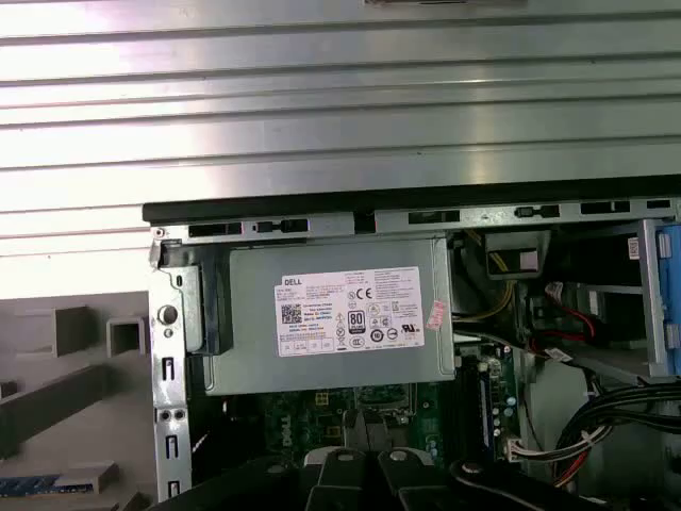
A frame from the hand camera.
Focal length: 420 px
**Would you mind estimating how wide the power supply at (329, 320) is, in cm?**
7.7 cm

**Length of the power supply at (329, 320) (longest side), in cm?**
11.6 cm

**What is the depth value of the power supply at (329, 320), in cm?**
22.4 cm

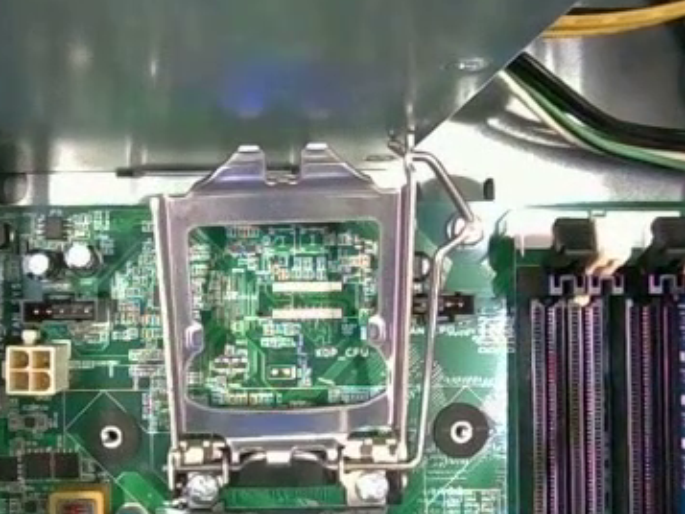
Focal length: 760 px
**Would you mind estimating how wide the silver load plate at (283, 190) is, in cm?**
4.9 cm

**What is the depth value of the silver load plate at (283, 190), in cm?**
13.9 cm

